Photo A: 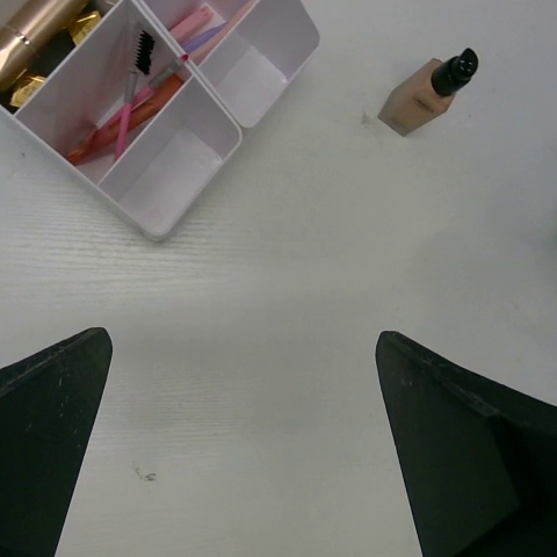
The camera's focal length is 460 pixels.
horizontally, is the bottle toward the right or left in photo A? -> right
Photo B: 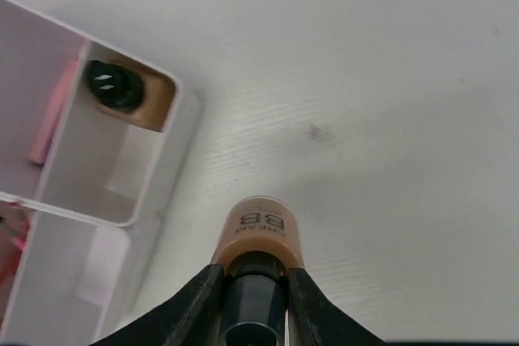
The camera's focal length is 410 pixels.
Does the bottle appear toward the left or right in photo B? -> left
